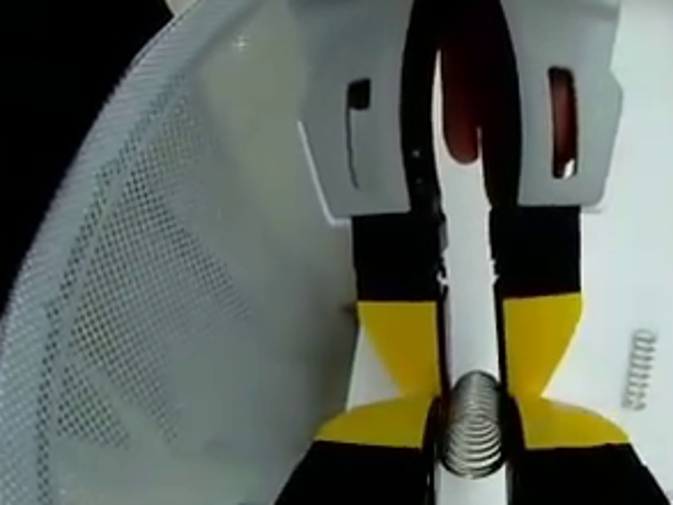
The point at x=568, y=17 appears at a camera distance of 9.4 cm.
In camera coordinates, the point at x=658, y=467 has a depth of 22.9 cm.
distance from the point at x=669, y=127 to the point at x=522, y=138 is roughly 32.7 cm
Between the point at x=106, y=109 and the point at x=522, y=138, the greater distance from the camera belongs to the point at x=106, y=109.
